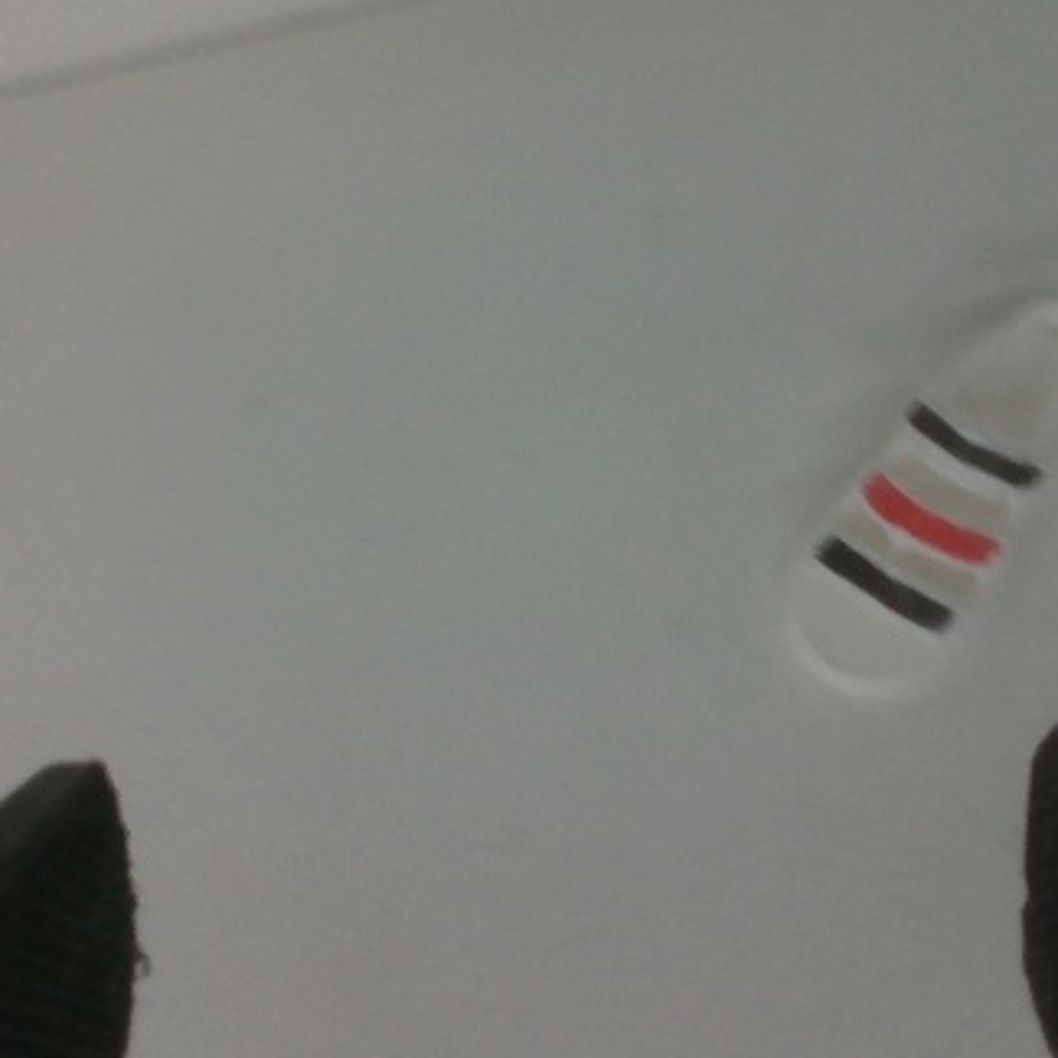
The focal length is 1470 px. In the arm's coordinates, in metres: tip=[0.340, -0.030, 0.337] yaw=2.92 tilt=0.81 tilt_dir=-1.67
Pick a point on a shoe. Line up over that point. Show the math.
Shoe: pixel (945, 504)
Spot straight below the gripper: (740, 1038)
Error right in the image ≈ 0.072 m
Error up in the image ≈ 0.140 m
Image right, in the arm's axes = (cos(yaw), sin(yaw)) = (cos(2.92), sin(2.92)) = (-0.976, 0.220)
Image up, in the arm's axes = (-sin(yaw), cos(yaw)) = (-0.220, -0.976)
Move = error right × image right + error up × image up = 0.072 × (-0.976, 0.220) + 0.140 × (-0.220, -0.976) = (-0.101, -0.121) m
New position = tip + move = (0.340, -0.030) + (-0.101, -0.121) = (0.239, -0.151) m
Distance to move = √((-0.101)² + (-0.121)²) = 0.158 m
Lined up already (within 0.02 m)? 0.158 ≥ 0.02, so no
